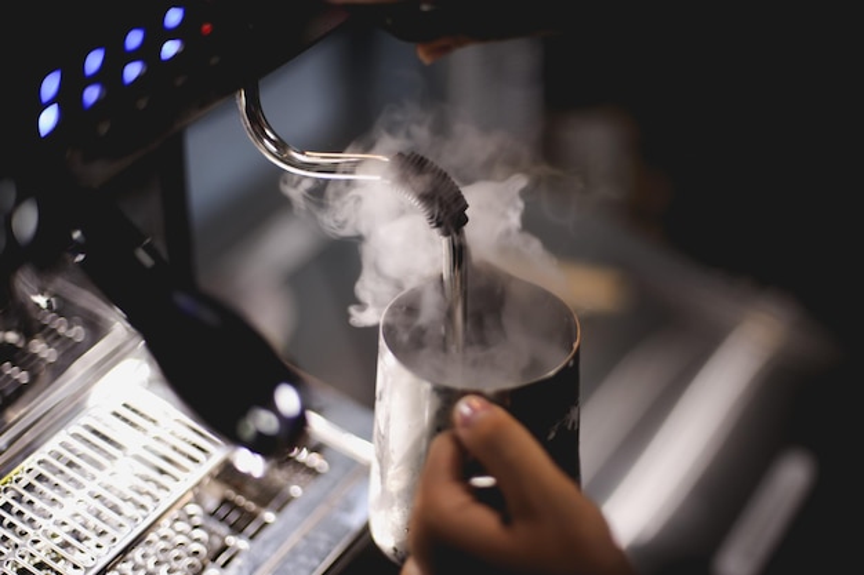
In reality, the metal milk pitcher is 0.10 meters wide.
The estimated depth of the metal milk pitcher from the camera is 0.62 meters.
